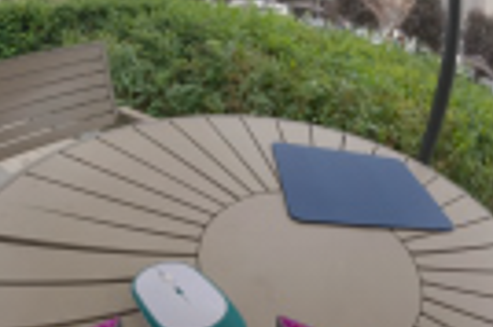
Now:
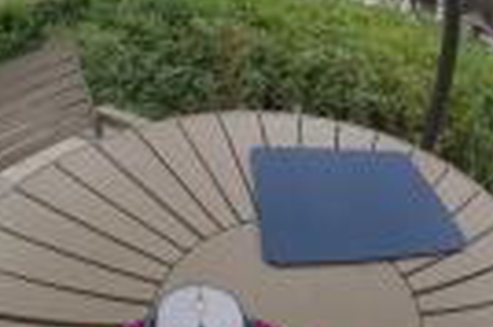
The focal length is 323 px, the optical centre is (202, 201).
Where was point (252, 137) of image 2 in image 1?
[271, 134]
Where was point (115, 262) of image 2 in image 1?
[163, 209]
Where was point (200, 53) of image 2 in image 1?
[211, 74]
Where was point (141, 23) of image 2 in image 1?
[156, 40]
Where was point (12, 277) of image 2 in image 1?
[63, 215]
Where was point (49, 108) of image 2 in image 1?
[75, 101]
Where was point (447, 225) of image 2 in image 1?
[436, 212]
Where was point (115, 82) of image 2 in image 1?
[126, 93]
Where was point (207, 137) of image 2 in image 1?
[233, 131]
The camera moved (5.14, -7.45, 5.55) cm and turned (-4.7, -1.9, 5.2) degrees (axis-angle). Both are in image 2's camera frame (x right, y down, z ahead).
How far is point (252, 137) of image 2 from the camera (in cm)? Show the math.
Match in image 1: (271, 134)
Lens distortion: small
Corrected for the turn = (271, 134) rotated by (4.7, 1.9, -5.2) degrees = (276, 99)
Shift in y = 99 − 137 = -38 px
Pixels from centre = 99 − 201 = -102 px
Depth = (focal length × move down − pixels from centre × move ahead) ÷ shift = (323 × (-7.45) − (-102) × 5.55) ÷ (-38) = (-2406.35 − (-566.1)) ÷ (-38) = -1840.25 ÷ (-38) = 48.4 cm
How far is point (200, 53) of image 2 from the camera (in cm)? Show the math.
Match in image 1: (211, 74)
Lens distortion: too large to triangulate
Depth ≈ 183.4 cm
